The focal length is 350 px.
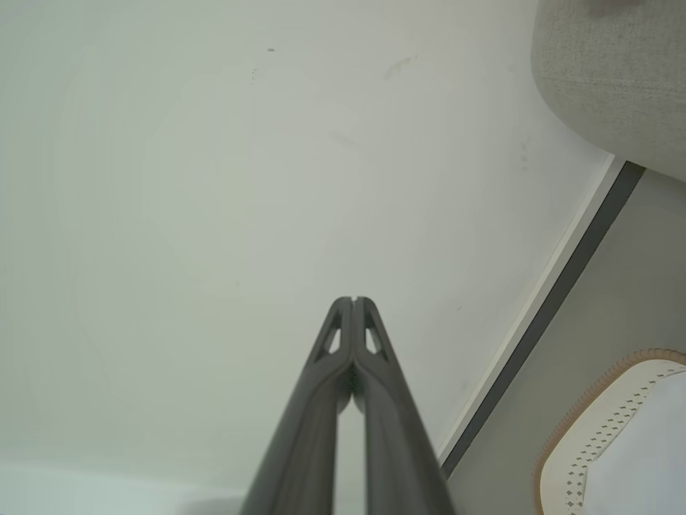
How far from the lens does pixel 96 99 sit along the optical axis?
0.48m

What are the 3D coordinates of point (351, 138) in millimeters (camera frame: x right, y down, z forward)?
(12, -168, 509)

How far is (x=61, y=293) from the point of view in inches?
24.16

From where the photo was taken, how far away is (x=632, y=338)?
0.49 metres

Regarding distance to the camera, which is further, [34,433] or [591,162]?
[34,433]

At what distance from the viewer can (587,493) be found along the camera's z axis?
0.42 m

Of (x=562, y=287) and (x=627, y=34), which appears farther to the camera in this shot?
(x=562, y=287)

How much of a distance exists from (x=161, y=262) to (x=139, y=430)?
45.8 cm

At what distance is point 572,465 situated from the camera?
0.41 metres

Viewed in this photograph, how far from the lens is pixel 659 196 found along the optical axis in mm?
499

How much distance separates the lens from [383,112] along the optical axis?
495mm

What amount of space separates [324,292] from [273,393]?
27.4cm

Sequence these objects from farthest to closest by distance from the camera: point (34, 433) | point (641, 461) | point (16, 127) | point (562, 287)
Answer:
point (34, 433) > point (562, 287) > point (16, 127) > point (641, 461)

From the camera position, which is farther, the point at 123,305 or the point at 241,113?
the point at 123,305

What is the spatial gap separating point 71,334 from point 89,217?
25.7 centimetres

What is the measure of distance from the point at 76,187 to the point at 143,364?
0.35m

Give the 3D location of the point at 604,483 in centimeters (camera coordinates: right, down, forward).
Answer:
(33.9, 29.1, 40.1)

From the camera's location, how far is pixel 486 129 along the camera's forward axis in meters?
0.51

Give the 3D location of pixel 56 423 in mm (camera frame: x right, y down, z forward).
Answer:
(-654, 375, 760)

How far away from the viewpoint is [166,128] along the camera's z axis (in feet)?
1.65

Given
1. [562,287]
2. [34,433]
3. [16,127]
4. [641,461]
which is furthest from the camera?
[34,433]

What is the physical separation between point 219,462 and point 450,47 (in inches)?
38.03

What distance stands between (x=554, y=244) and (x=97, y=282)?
2.597 feet
